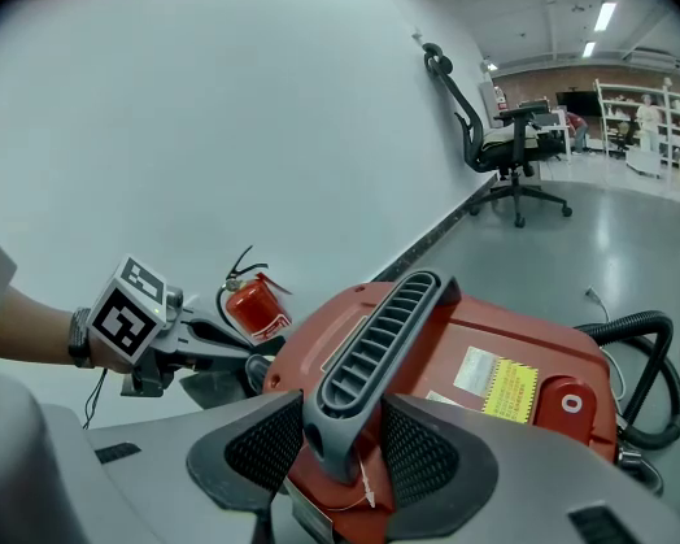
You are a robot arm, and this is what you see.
Of the point at (412,261) and the point at (278,201), the one farther from the camera is the point at (412,261).
The range from the camera to the point at (386,221) is 87.2 centimetres.
The point at (299,186) sits deeper in the scene than the point at (475,403), by 54.7 centimetres.
The point at (266,253) sits 60.4 centimetres from the camera.
The point at (331,243) sits 73.4 centimetres from the camera.
